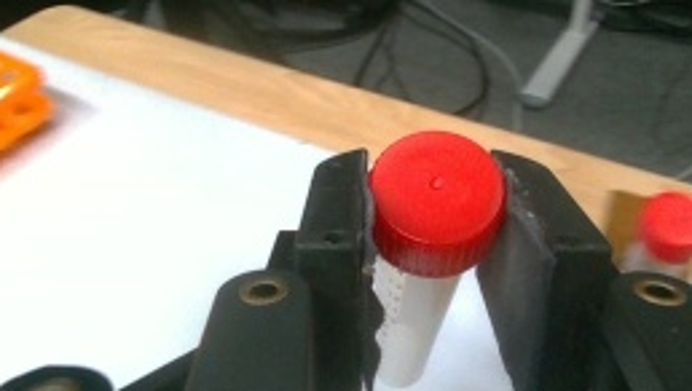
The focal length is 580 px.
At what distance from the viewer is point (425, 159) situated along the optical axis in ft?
0.260

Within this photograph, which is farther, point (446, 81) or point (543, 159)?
point (446, 81)

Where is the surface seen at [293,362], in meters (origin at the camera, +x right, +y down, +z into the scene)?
(-0.005, 0.016, 0.058)

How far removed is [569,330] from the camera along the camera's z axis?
7.2 centimetres

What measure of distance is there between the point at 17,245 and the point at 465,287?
271 mm

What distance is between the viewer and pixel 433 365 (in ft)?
0.945

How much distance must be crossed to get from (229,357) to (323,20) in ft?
5.600

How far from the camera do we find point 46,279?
1.128ft

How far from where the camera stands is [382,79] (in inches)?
61.41

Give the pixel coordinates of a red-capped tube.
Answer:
[419, 253]

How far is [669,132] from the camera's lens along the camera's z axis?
4.374 feet

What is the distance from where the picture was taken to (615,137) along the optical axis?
4.370ft

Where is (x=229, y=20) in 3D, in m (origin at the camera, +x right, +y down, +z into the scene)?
(-0.312, -0.473, 1.559)

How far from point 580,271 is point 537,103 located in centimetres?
144.4

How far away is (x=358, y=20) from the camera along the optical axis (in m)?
1.702

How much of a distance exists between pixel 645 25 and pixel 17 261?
1772 millimetres

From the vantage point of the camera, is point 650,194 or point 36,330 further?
point 650,194
